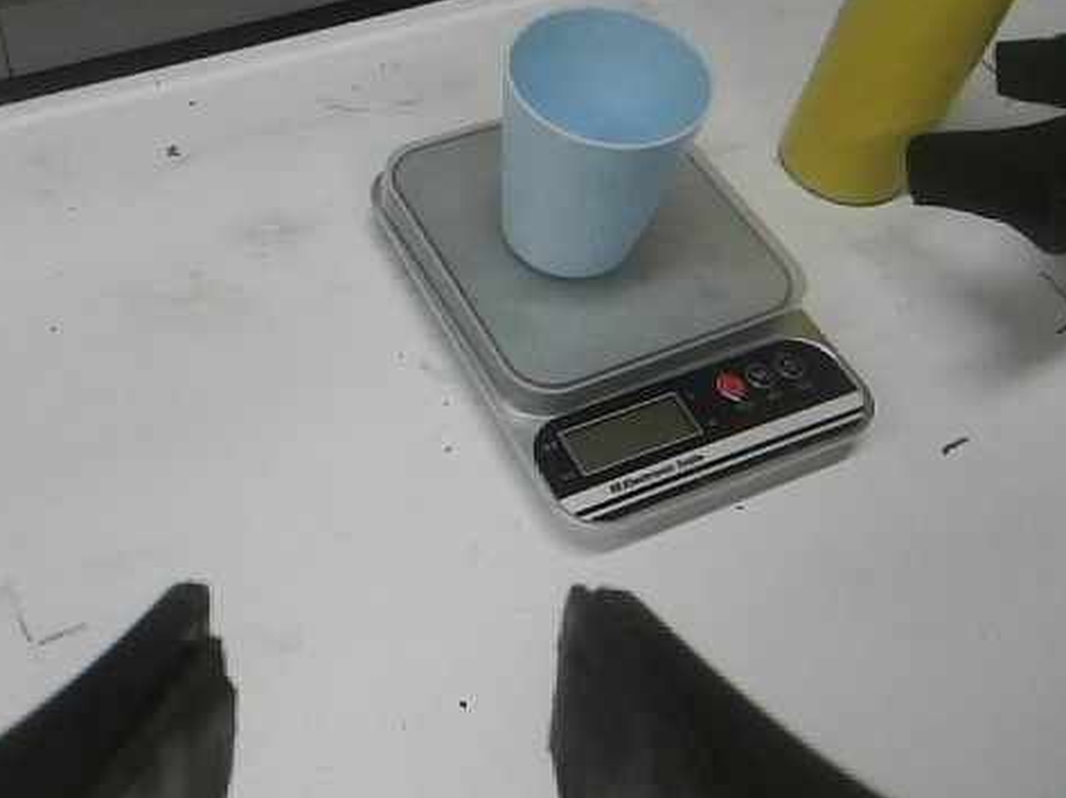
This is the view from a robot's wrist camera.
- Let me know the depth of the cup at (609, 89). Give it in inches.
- 17.1 in
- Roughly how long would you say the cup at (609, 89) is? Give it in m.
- 0.099 m
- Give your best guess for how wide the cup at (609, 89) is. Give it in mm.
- 65 mm
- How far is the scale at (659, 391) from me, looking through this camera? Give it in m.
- 0.441 m
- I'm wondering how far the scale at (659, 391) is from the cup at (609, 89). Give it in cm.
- 12.0 cm
